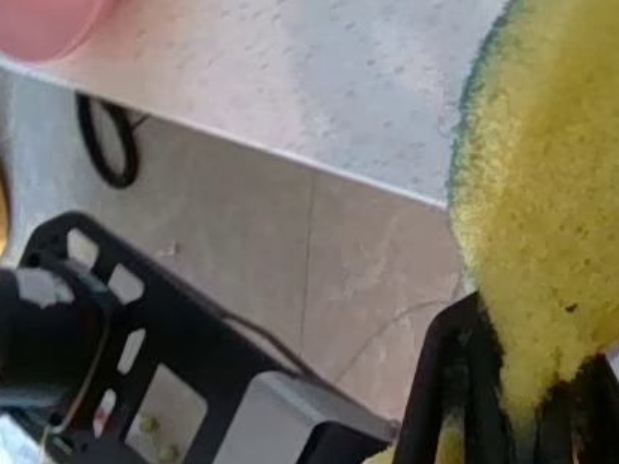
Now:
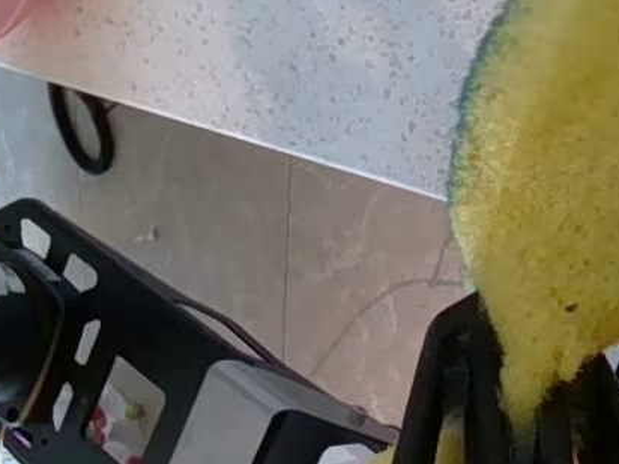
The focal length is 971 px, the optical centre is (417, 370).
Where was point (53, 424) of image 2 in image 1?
[93, 430]
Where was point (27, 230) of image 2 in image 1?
[75, 241]
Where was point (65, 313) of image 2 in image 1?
[110, 322]
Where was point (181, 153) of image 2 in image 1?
[205, 171]
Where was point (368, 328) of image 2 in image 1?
[385, 347]
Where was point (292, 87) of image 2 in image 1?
[348, 112]
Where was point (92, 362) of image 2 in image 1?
[134, 371]
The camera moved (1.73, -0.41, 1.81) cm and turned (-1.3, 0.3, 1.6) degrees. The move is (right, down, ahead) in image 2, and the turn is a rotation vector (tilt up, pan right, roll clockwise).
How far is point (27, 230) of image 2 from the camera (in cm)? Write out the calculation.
Same point in image 1: (75, 241)
Lens distortion: small
Without the rotation = (75, 241) rotated by (1.3, -0.3, -1.6) degrees = (64, 228)
Disparity in x = 64 - 27 = 37 px
Pixels from centre = 64 - 417 = -353 px
Depth = (focal length * move right - pixels from centre * move ahead) / disparity = (971 * 1.73 - (-353) * 1.81) / 37 = (1679.83 - (-638.93)) / 37 = 2318.76 / 37 = 62.7 cm
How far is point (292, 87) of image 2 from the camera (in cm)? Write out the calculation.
Same point in image 1: (348, 112)
Lens distortion: small
Without the rotation = (348, 112) rotated by (1.3, -0.3, -1.6) degrees = (335, 90)
Disparity in x = 335 - 292 = 43 px
Pixels from centre = 335 - 417 = -82 px
Depth = (focal length * move right - pixels from centre * move ahead) / disparity = (971 * 1.73 - (-82) * 1.81) / 43 = (1679.83 - (-148.42)) / 43 = 1828.25 / 43 = 42.5 cm
